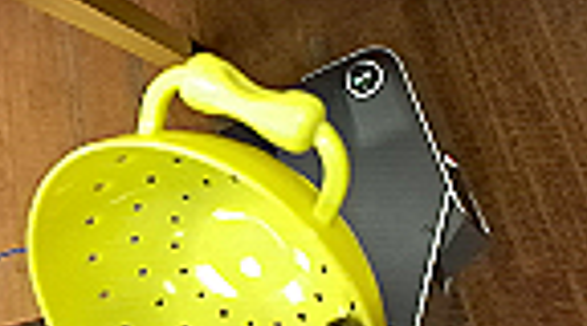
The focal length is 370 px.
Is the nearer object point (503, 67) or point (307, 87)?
point (307, 87)

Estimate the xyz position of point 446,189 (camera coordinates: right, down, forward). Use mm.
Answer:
(189, 33, 450)

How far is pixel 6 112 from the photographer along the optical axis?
1.573 metres

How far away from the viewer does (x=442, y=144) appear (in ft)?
1.633

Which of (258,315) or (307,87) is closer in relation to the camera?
(258,315)

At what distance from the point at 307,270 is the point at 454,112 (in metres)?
0.688

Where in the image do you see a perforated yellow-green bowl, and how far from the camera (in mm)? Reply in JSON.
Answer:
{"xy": [185, 275], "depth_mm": 160}

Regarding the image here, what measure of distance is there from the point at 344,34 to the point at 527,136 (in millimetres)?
448

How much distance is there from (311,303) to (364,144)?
385 mm

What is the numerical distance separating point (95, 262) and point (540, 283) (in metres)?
0.747

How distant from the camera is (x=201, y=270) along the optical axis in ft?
0.527

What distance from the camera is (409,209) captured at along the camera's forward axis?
466 mm

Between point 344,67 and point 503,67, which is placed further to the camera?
point 503,67

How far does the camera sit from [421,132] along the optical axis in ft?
1.575

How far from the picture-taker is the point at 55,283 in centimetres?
14.2

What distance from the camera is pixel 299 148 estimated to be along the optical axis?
5.24 inches

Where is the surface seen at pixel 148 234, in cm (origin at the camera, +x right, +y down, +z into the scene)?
(-6.1, 3.0, 15.6)

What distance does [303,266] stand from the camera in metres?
0.153
